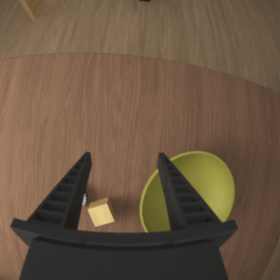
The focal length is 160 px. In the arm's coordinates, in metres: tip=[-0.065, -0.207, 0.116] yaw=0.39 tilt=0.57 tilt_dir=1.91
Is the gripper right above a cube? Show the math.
Cube: pixel (101, 212)
Going straight down, the gripper lands at: (122, 152)
Error right in the image ~ -0.027 m
Error up in the image ~ -0.079 m
Image right, in the arm's axes = (cos(yaw), sin(yaw)) = (cos(0.39), sin(0.39)) = (0.925, 0.380)
Image up, in the arm's axes = (-sin(yaw), cos(yaw)) = (-0.380, 0.925)
Move = error right * image right + error up * image up = -0.027 * (0.925, 0.380) + (-0.079) * (-0.380, 0.925) = (0.005, -0.083) m
New position = tip + move = (-0.065, -0.207) + (0.005, -0.083) = (-0.060, -0.290) m
Distance to move = sqrt(0.005**2 + (-0.083)**2) = 0.083 m
Lined up (within 0.02 m)? 0.083 >= 0.02, so no
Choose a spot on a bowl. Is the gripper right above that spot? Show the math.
Bowl: pixel (203, 180)
Going straight down, the gripper lands at: (122, 152)
Error right in the image ~ 0.124 m
Error up in the image ~ -0.043 m
Image right, in the arm's axes = (cos(yaw), sin(yaw)) = (cos(0.39), sin(0.39)) = (0.925, 0.380)
Image up, in the arm's axes = (-sin(yaw), cos(yaw)) = (-0.380, 0.925)
Move = error right * image right + error up * image up = 0.124 * (0.925, 0.380) + (-0.043) * (-0.380, 0.925) = (0.131, 0.007) m
New position = tip + move = (-0.065, -0.207) + (0.131, 0.007) = (0.066, -0.200) m
Distance to move = sqrt(0.131**2 + 0.007**2) = 0.131 m
Lined up (within 0.02 m)? 0.131 >= 0.02, so no
